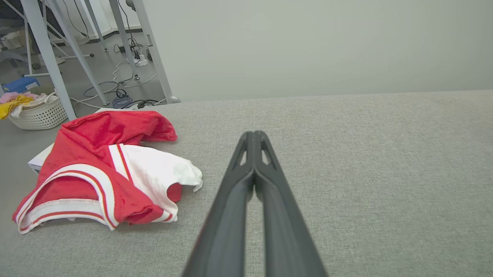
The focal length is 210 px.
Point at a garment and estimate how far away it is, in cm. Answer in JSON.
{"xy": [98, 170], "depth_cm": 25.8}
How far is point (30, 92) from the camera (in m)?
1.167
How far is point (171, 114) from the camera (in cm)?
44.2
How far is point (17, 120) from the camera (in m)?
1.015
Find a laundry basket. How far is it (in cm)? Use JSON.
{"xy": [39, 113], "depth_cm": 102.0}
